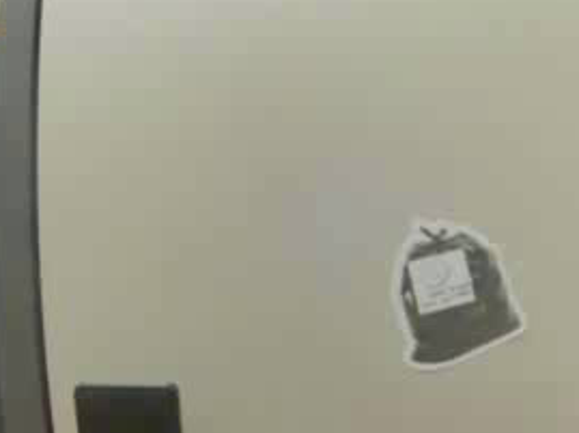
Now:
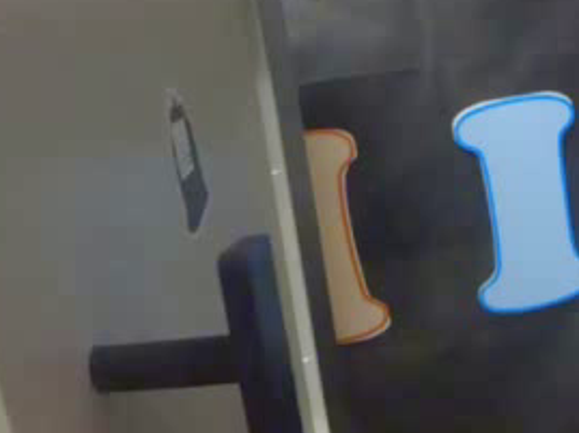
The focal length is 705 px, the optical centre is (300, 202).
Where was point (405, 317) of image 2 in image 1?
out of view
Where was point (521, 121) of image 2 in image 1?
out of view
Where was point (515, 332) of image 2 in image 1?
out of view
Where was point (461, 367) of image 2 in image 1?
out of view
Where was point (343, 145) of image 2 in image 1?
out of view
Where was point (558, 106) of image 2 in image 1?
out of view
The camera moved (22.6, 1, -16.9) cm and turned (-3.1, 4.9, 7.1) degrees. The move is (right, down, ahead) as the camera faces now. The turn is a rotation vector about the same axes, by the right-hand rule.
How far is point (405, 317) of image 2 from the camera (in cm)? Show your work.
Match in image 1: out of view, so can't triangulate
Depth by eye ≈ 84.6 cm
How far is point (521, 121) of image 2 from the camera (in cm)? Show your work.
Match in image 1: out of view, so can't triangulate
Depth by eye ≈ 79.6 cm
